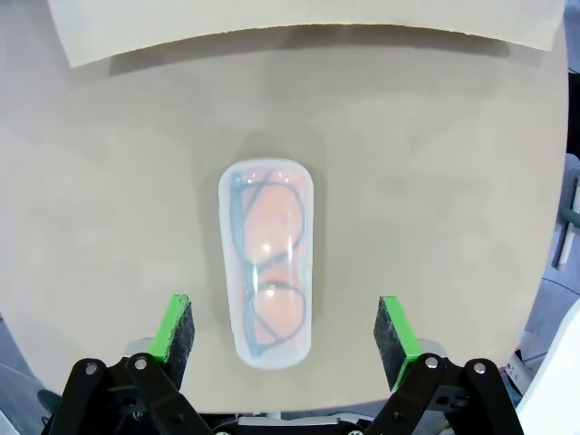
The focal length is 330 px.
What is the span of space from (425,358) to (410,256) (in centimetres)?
16.8

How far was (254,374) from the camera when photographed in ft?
0.952

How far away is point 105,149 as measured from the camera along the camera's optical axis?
210 millimetres

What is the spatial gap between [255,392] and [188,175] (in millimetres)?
223

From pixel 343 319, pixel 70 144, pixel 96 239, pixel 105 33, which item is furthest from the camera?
pixel 343 319

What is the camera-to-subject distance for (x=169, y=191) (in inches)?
8.82

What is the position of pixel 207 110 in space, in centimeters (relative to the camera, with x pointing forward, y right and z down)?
(20.6, -5.5, -7.6)

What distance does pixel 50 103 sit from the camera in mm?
193

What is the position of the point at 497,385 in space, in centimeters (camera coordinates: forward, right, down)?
(7.7, 6.3, 4.9)

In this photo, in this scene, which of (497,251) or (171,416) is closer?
(171,416)

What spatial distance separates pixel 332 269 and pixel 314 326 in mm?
57

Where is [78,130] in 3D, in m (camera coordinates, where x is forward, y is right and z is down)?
(0.203, -0.160, -0.070)

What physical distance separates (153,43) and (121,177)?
0.103 m

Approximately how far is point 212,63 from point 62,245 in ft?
0.643

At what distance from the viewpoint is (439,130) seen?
21.7 centimetres

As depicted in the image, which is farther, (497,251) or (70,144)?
(497,251)

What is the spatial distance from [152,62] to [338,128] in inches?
5.38

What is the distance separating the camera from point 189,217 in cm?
23.2

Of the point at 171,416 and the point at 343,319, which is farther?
the point at 343,319

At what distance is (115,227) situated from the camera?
23.2 cm

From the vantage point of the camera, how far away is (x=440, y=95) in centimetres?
20.7

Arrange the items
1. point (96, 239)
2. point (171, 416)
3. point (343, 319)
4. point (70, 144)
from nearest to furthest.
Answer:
point (171, 416)
point (70, 144)
point (96, 239)
point (343, 319)

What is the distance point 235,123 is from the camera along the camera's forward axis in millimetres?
210
